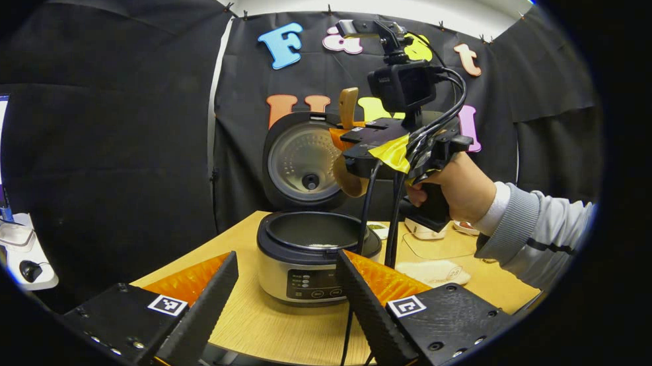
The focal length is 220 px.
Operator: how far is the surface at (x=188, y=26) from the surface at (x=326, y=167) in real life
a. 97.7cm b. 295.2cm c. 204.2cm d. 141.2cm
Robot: a
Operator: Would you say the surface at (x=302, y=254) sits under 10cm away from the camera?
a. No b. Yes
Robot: a
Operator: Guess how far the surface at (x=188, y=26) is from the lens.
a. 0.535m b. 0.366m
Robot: a
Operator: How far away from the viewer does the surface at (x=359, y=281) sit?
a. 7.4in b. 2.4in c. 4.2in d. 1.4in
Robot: c
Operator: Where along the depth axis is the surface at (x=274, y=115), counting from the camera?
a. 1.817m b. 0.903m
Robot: b
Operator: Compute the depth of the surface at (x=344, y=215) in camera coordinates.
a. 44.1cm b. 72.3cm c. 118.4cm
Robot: a
